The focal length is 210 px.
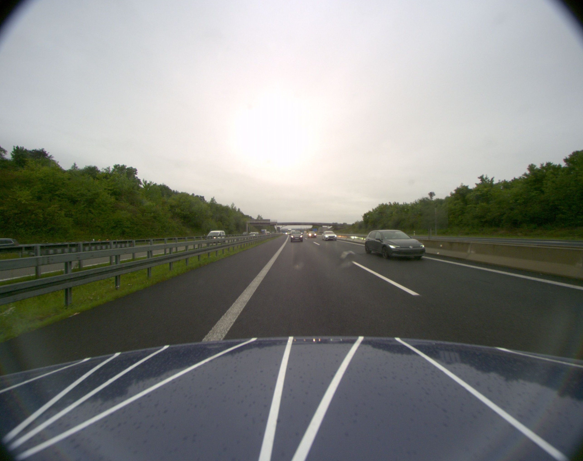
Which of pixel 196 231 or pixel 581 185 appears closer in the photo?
pixel 581 185

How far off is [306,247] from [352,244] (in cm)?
598

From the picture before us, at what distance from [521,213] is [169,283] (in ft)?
147

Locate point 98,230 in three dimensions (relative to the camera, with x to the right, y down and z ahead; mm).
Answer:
(-30552, 33, 32777)

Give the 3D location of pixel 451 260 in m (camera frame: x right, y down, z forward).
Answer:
(7.55, 1.42, 9.80)

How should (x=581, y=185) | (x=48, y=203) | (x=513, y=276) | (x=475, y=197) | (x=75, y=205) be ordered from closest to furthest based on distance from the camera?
(x=513, y=276) → (x=581, y=185) → (x=48, y=203) → (x=75, y=205) → (x=475, y=197)

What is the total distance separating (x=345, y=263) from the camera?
9.89m

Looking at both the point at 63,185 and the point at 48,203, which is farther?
the point at 63,185

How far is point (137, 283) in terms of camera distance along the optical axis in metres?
7.54

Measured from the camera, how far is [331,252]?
1519cm

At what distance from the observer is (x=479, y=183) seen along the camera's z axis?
128ft

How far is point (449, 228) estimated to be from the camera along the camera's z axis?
138ft

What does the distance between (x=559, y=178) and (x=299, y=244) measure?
33.2m

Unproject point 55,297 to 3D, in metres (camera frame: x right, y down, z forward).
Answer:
(-4.78, 1.37, 4.19)

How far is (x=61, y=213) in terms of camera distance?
30480mm

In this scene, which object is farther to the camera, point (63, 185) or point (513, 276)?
point (63, 185)

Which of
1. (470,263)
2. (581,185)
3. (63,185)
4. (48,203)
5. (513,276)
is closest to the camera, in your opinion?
(513,276)

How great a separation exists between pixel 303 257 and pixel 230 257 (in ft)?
16.7

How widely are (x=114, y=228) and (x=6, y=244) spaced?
1655 cm

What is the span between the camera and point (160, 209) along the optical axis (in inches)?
1781

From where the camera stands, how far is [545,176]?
100 ft

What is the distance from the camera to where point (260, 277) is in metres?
7.61

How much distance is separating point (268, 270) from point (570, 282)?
30.2 feet
